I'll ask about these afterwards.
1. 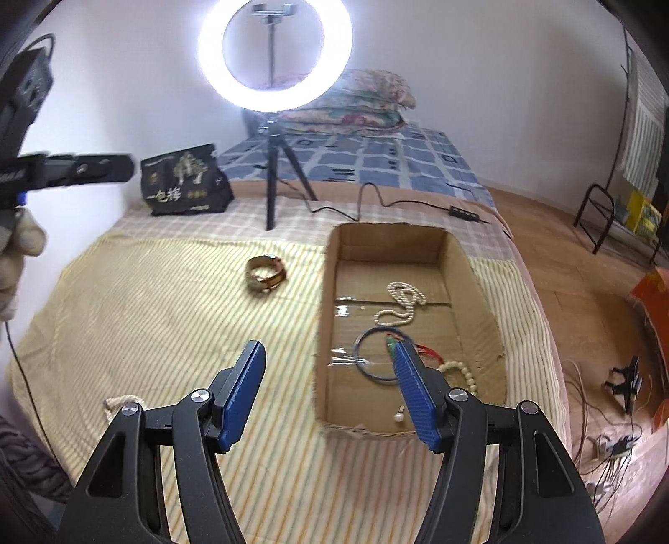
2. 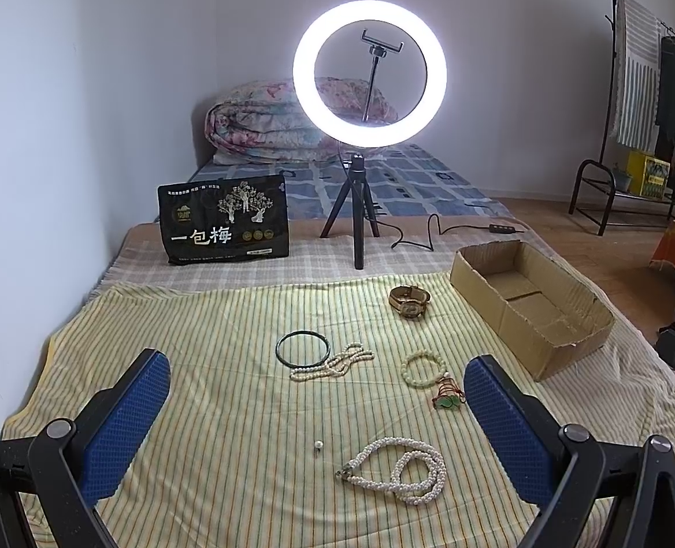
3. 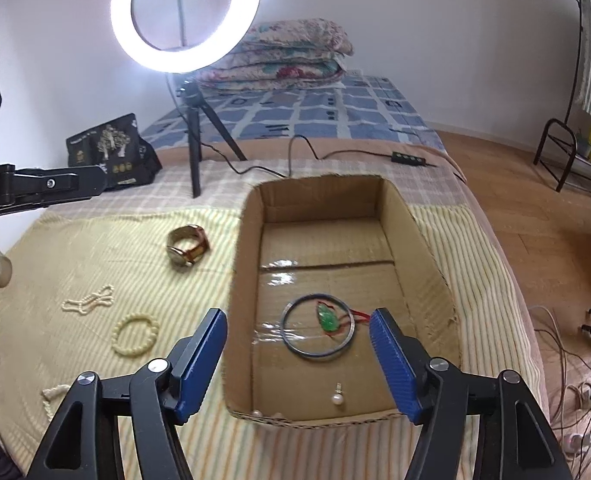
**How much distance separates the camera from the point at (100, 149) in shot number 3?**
0.431m.

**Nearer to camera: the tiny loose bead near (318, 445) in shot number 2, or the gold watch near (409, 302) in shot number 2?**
The tiny loose bead.

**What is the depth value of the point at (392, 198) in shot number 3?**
0.293m.

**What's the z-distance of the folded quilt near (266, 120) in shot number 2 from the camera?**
1.209m.

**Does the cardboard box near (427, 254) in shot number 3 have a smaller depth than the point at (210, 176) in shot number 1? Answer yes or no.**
Yes.

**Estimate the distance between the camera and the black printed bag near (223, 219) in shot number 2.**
0.607m.

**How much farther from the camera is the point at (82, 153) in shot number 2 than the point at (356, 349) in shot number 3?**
0.258m.

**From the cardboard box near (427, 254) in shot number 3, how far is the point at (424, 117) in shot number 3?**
1.583m.

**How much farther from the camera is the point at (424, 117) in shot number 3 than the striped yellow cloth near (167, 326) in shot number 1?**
1.113m.

